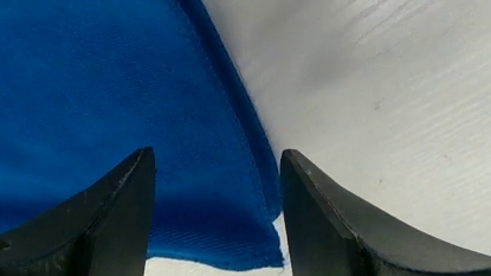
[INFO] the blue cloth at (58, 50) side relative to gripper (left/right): Left
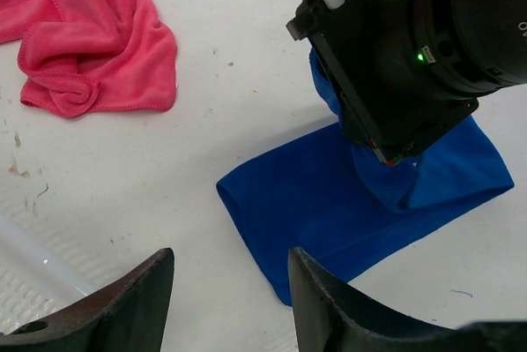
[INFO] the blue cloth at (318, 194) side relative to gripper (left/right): Right
